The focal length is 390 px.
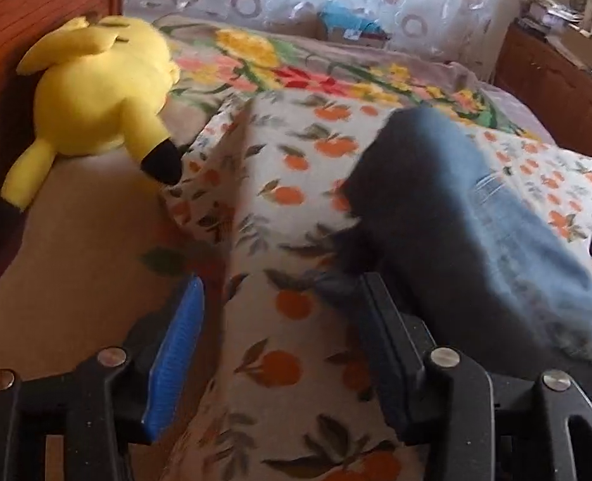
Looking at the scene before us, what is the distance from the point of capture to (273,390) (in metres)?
0.183

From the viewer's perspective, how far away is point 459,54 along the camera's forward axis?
1.955 meters

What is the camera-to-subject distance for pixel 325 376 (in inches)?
7.63

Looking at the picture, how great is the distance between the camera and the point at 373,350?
0.303 ft

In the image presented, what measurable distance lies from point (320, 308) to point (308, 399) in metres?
0.057

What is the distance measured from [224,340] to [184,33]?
3.597 feet

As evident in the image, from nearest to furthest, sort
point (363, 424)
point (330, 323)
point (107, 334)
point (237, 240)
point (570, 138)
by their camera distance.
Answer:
point (363, 424) < point (330, 323) < point (237, 240) < point (107, 334) < point (570, 138)

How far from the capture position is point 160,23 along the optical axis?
41.76 inches

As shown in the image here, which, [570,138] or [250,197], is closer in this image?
[250,197]

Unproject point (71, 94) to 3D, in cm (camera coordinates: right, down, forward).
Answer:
(-31.6, -19.7, 45.7)

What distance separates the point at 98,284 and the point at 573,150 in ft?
6.450

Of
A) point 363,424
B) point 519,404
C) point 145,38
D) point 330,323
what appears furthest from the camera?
point 145,38

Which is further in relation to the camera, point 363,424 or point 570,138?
point 570,138

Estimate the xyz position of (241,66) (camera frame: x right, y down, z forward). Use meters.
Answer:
(-0.144, -0.462, 0.961)

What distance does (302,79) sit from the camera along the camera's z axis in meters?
1.018

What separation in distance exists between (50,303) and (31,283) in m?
0.044

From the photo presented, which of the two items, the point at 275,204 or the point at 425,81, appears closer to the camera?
the point at 275,204

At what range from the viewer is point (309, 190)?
0.293m

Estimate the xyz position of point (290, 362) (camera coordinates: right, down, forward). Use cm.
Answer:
(-0.2, 6.3, 19.6)

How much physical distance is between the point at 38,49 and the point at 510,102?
1581mm

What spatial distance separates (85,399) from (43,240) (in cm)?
48.7

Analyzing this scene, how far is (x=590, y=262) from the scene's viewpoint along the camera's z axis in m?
0.304

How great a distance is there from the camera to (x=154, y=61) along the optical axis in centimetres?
61.6
